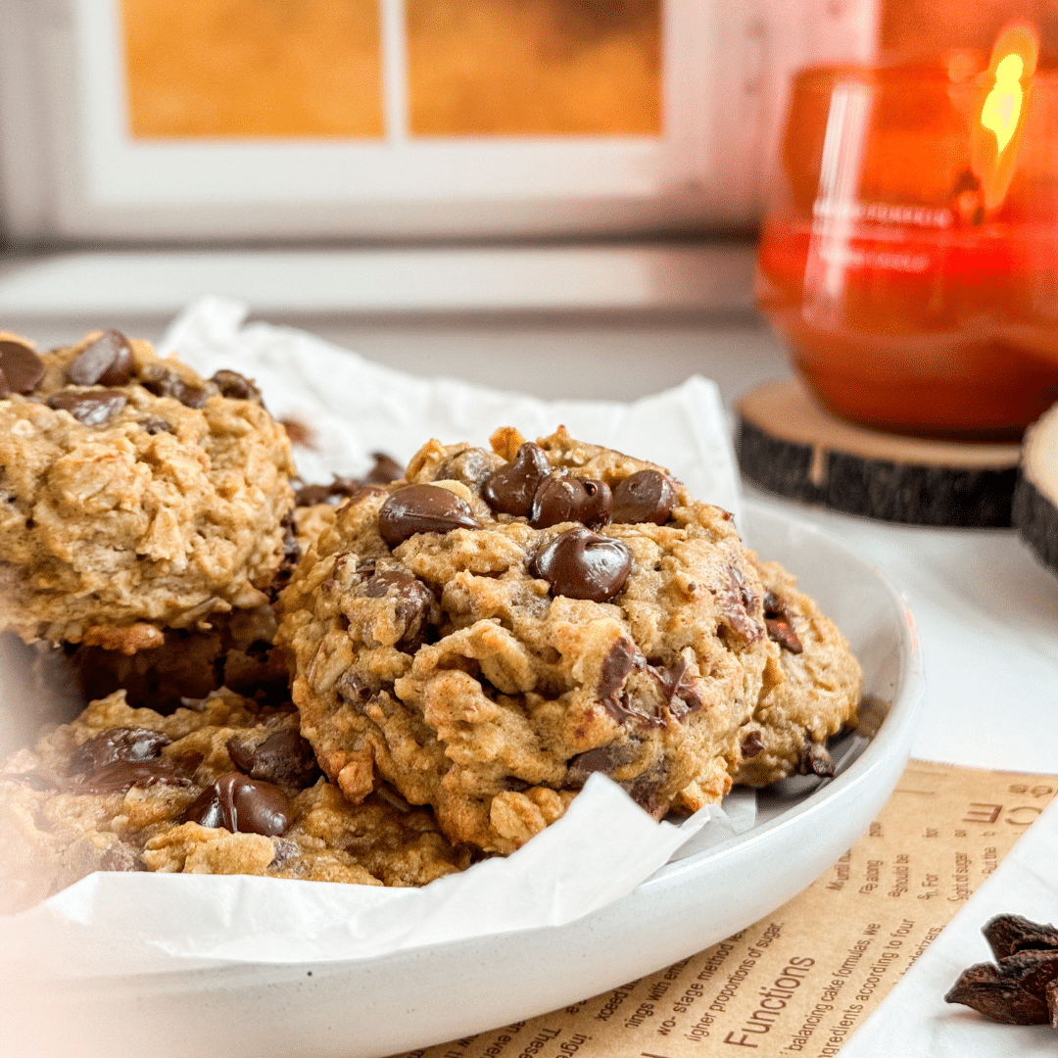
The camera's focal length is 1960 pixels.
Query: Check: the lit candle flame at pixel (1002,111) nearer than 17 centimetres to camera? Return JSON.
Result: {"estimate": false}
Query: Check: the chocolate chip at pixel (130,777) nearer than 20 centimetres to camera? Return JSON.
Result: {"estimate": false}
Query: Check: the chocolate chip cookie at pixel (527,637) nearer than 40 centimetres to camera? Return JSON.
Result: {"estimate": true}
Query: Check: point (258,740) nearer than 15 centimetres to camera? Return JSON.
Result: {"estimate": false}
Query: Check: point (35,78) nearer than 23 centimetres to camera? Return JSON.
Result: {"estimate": false}
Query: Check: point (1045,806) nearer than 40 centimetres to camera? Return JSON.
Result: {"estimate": true}
